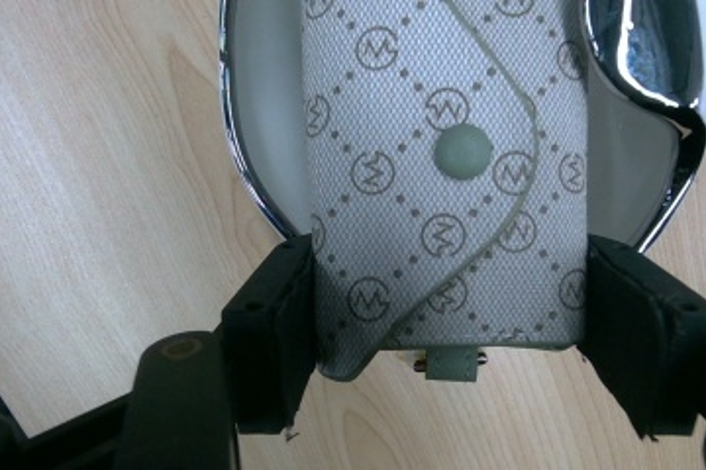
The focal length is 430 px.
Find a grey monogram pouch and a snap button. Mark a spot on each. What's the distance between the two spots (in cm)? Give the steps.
Grey monogram pouch: at (444, 185), depth ~ 7.8 cm
Snap button: at (463, 151), depth ~ 7.6 cm
Difference in the image plane ~ 0.7 cm
Depth difference = 7.8 - 7.6 = 0.2 cm
Distance = sqrt(difference in the image plane**2 + depth difference**2) = sqrt(0.7**2 + 0.2**2) = 0.7 cm
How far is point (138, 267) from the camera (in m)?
0.186
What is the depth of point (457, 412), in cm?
22.5
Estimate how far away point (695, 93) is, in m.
0.087
